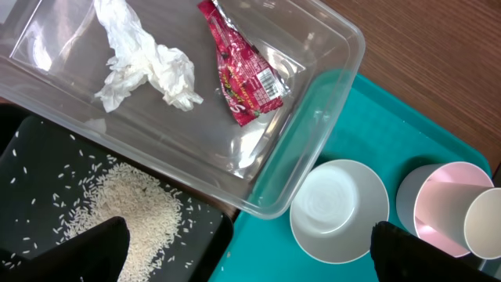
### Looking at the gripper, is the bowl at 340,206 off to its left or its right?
right

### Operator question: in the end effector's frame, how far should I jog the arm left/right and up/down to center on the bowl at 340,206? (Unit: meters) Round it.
right 0.12 / down 0.15

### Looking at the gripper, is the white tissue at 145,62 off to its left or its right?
left

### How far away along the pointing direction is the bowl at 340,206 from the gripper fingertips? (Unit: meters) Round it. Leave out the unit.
0.19

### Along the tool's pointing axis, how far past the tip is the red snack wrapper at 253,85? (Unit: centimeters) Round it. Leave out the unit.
21

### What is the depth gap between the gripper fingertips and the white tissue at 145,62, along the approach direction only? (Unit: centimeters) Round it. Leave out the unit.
18

